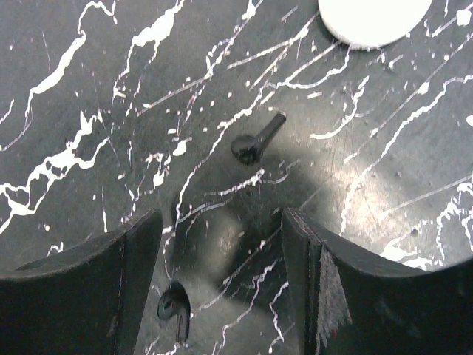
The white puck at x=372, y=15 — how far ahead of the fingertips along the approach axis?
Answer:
6 centimetres
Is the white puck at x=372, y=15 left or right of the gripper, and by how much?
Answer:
right 7 centimetres
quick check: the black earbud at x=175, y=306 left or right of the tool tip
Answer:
left
